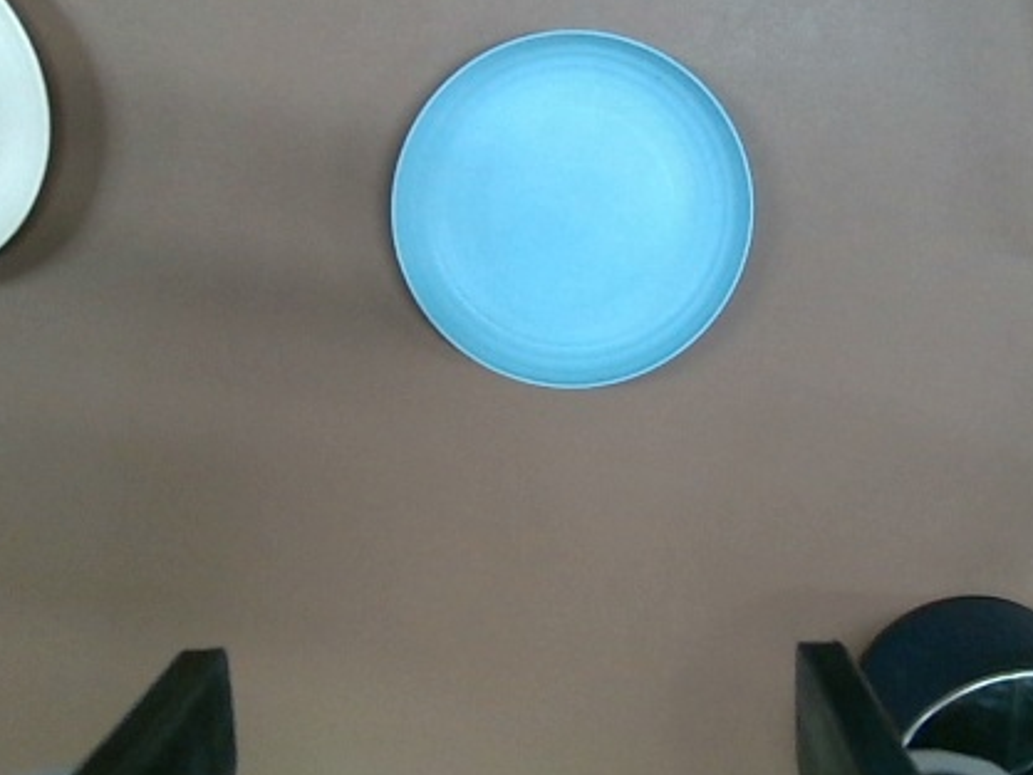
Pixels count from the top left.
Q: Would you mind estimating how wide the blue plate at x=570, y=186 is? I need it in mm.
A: 202 millimeters
